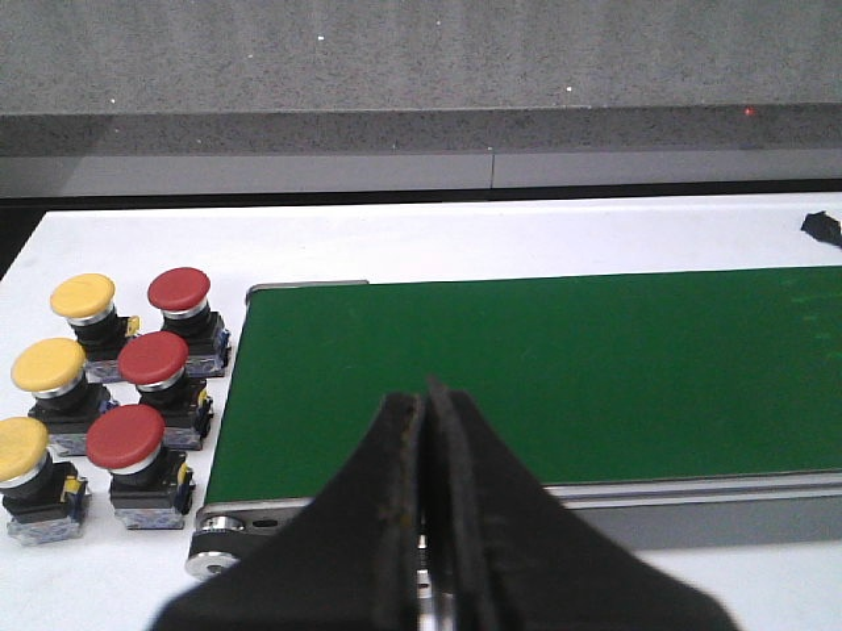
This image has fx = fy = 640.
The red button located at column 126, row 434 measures 0.037 meters across.
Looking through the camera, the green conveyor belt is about 0.359 meters away.
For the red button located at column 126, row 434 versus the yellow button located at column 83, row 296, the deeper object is the yellow button.
